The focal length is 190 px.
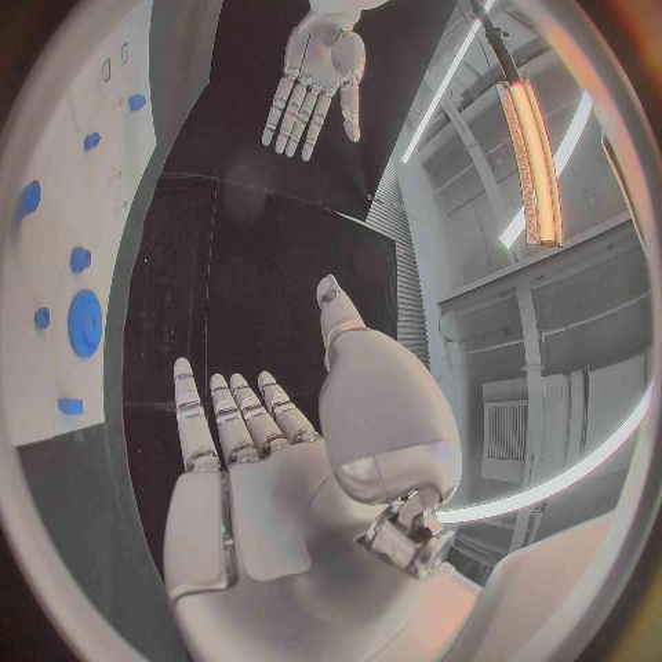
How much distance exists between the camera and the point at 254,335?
66.3cm

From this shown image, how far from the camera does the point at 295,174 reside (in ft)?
2.439

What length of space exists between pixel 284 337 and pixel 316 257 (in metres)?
0.331

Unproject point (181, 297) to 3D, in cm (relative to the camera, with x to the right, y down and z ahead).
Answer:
(-52.1, -9.8, 55.3)

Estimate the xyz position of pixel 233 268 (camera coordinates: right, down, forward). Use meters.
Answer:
(-0.347, -0.192, 0.644)

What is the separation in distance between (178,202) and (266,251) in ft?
1.384

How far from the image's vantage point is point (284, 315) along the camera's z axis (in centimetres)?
72.7

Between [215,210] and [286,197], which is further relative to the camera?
[286,197]

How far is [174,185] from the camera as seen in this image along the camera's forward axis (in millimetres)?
517

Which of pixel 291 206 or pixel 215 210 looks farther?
pixel 291 206

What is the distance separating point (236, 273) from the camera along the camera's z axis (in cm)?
64.8

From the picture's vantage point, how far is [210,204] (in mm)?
616

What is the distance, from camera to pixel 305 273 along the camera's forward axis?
31.08 inches

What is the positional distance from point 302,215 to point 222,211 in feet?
1.185

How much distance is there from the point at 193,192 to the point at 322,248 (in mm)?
611

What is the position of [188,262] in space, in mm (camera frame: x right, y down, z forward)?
(-513, -206, 570)

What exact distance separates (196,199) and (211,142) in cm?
22.1

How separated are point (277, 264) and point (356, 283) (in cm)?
40.8

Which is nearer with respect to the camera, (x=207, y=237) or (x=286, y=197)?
(x=207, y=237)

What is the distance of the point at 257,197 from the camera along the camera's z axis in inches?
27.71

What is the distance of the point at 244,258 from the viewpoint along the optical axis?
2.183 ft
